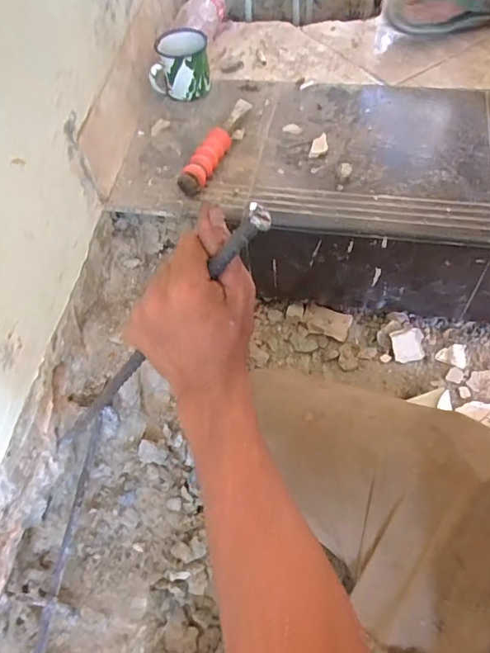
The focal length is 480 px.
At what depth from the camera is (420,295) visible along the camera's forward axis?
25.35 inches

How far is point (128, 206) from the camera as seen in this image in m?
0.630

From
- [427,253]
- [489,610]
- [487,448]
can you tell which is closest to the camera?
[489,610]

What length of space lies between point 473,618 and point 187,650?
0.347 meters

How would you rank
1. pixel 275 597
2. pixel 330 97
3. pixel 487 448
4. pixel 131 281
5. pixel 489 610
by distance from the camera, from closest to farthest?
pixel 275 597
pixel 489 610
pixel 487 448
pixel 131 281
pixel 330 97

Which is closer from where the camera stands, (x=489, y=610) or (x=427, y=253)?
(x=489, y=610)

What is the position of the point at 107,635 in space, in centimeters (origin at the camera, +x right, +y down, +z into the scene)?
(-15.4, 34.7, 53.3)

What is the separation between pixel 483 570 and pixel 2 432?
444 mm

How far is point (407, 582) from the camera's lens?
1.324ft

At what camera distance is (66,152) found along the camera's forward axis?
0.532 metres

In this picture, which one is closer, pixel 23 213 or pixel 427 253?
pixel 23 213

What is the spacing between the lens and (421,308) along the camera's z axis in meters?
0.668

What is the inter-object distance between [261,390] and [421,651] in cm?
27.0

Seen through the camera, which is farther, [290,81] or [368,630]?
[290,81]

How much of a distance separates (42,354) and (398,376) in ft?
1.539

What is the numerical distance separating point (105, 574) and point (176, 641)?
11.7 centimetres

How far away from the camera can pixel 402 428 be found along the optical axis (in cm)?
44.5

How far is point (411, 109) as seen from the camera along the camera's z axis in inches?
27.02

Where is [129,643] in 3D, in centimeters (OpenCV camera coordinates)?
(-13.4, 36.6, 54.6)

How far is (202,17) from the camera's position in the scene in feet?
2.676

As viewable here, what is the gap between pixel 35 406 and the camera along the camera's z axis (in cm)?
50.6

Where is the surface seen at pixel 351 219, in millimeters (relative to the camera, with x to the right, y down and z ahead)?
(128, -129, 577)

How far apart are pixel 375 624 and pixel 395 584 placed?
0.037 meters
